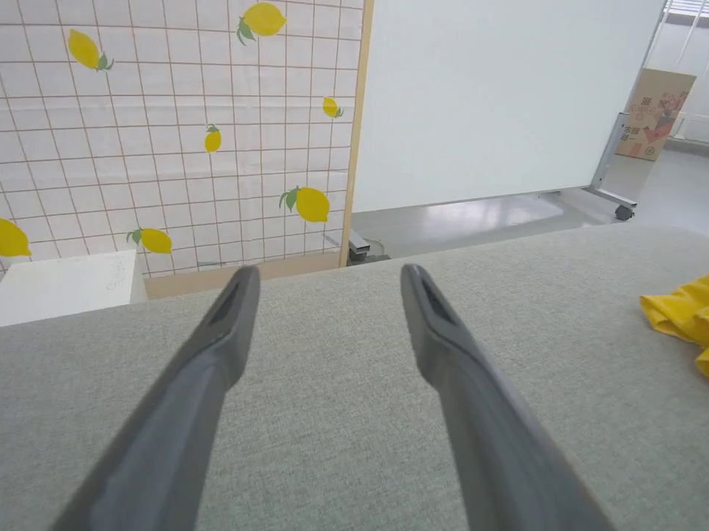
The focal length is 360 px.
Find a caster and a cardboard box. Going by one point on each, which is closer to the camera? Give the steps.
Caster: at (623, 212), depth ≈ 128.5 cm
Cardboard box: at (662, 87), depth ≈ 191.2 cm
Comparison: 128.5 < 191.2
Closer: caster
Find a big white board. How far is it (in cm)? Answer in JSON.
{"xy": [502, 76], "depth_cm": 100.5}
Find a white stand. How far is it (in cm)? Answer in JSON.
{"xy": [52, 288], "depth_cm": 61.0}
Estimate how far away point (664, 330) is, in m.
0.253
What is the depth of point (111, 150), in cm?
62.1
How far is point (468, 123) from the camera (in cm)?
104.4
